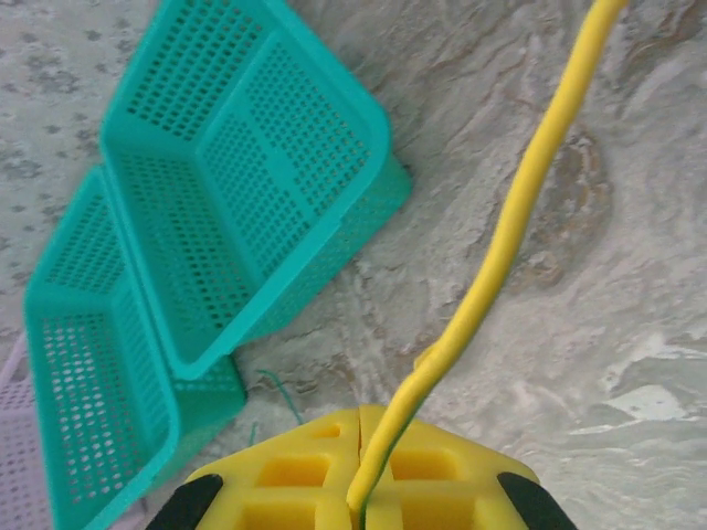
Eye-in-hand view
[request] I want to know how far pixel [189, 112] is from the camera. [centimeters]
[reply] 51.2
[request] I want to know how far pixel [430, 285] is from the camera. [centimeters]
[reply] 33.7
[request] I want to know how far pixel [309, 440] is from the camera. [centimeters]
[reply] 7.5
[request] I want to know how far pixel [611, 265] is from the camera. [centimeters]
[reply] 26.4
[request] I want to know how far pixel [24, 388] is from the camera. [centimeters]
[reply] 71.0
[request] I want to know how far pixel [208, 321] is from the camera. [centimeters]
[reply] 38.9
